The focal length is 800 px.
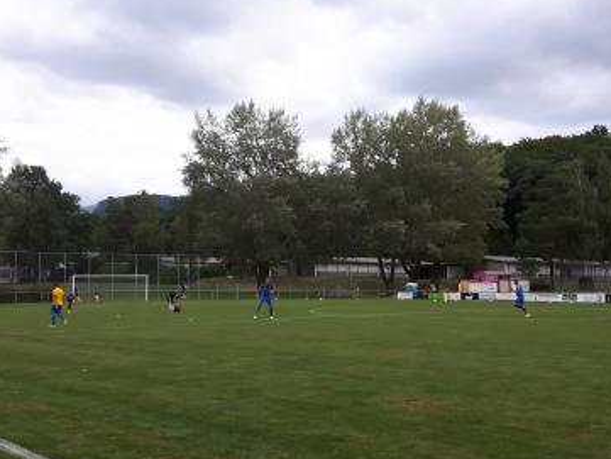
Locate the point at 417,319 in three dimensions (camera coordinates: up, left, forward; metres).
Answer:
(-3.91, -4.87, 34.72)

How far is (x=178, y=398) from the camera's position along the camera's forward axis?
11751 millimetres

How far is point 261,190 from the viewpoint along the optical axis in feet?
255

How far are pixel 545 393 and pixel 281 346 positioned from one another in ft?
30.8

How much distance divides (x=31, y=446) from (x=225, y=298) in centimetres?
6057

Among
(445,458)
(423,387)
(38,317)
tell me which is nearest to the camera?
(445,458)

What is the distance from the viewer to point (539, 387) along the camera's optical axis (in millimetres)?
12997

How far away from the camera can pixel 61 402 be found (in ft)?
37.8

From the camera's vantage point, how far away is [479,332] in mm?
26104

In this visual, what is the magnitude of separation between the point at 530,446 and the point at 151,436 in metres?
4.18

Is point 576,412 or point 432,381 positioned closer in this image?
point 576,412

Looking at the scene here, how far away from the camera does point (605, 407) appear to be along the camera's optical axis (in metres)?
11.0

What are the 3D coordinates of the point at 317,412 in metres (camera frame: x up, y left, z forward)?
(-2.42, -0.16, 10.56)

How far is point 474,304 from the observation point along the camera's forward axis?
56.1 metres

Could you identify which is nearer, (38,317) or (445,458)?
(445,458)

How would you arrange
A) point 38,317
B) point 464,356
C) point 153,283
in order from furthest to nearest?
point 153,283 > point 38,317 > point 464,356

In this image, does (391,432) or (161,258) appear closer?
(391,432)

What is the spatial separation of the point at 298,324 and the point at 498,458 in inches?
906

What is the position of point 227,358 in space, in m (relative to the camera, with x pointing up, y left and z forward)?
(-2.83, 1.71, 17.57)

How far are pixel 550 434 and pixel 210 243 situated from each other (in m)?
71.0

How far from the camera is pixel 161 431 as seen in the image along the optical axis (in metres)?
9.36

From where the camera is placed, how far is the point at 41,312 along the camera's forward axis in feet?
140

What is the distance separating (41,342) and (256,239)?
5592 centimetres
